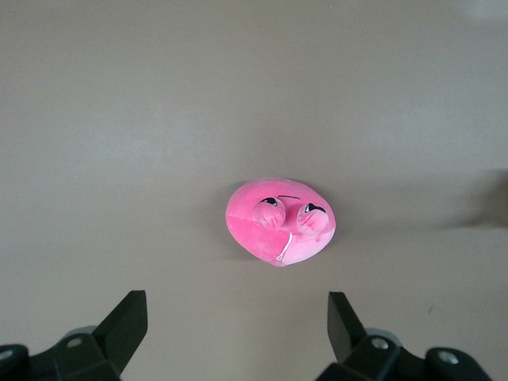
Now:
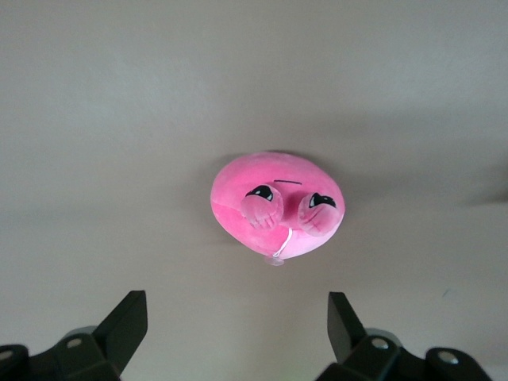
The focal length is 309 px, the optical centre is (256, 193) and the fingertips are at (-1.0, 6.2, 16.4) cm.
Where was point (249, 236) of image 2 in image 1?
[257, 242]
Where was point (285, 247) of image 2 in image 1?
[286, 250]
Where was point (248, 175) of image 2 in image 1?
[257, 192]
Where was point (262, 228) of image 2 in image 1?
[269, 228]
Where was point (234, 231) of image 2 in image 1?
[244, 239]
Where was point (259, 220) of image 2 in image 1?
[267, 219]
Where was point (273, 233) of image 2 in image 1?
[276, 238]
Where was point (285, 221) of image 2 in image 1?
[286, 227]
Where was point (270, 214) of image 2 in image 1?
[275, 215]
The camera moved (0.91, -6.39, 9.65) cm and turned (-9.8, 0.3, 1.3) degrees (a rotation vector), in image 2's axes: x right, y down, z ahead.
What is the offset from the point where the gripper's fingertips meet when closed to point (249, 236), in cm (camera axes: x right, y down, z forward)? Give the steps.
Same point in image 1: (257, 242)
Lens distortion: small
With the camera's turn undone = (257, 242) rotated by (9.8, -0.3, -1.3) degrees = (256, 189)
Parallax in y = 189 − 236 = -47 px
Pixels from centre = 189 − 193 = -4 px
Depth = (focal length × move down − pixels from centre × move ahead) ÷ parallax = (309 × (-6.39) − (-4) × 9.65) ÷ (-47) = (-1974.51 − (-38.6)) ÷ (-47) = -1935.91 ÷ (-47) = 41.2 cm
Right of the camera = (x − centre x) × depth ÷ focal length = (249 − 256) × 41.2 ÷ 309 = -0.9 cm
Down from the camera = (y − centre y) × depth ÷ focal length = (236 − 193) × 41.2 ÷ 309 = 5.7 cm
Offset = (right, down, depth) − fingertips = (-0.9, 5.7, 41.2) − (-1.0, 6.2, 16.4) = (0.1, -0.5, 24.8) cm
Is that point where the fingertips would close? no
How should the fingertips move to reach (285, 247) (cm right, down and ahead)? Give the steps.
Same point in image 1: (286, 250)
Lens distortion: small
With the camera's turn undone = (286, 250) rotated by (9.8, -0.3, -1.3) degrees = (285, 196)
Parallax in y = 196 − 247 = -51 px
Pixels from centre = 196 − 193 = 3 px
Depth = (focal length × move down − pixels from centre × move ahead) ÷ parallax = (309 × (-6.39) − 3 × 9.65) ÷ (-51) = (-1974.51 − 28.95) ÷ (-51) = -2003.46 ÷ (-51) = 39.3 cm
Right of the camera = (x − centre x) × depth ÷ focal length = (285 − 256) × 39.3 ÷ 309 = 3.7 cm
Down from the camera = (y − centre y) × depth ÷ focal length = (247 − 193) × 39.3 ÷ 309 = 6.9 cm
Offset = (right, down, depth) − fingertips = (3.7, 6.9, 39.3) − (-1.0, 6.2, 16.4) = (4.7, 0.7, 22.9) cm
Is that point where the fingertips would close? no
